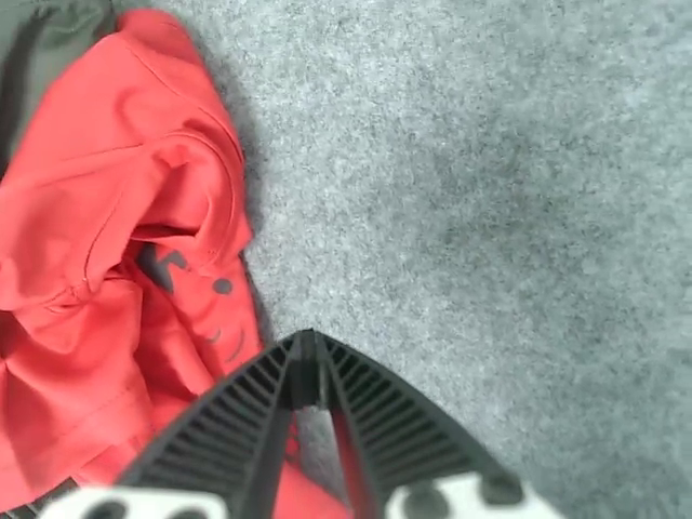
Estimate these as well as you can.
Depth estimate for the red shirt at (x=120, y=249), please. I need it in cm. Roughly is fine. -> About 19 cm
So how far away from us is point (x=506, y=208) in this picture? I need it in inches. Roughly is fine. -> About 9 in
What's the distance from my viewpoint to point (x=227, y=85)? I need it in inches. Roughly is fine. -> About 10 in
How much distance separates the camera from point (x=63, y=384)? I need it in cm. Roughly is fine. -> About 20 cm
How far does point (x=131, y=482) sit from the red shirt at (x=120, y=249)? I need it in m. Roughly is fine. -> About 0.13 m
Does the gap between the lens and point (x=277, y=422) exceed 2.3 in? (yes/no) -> Yes
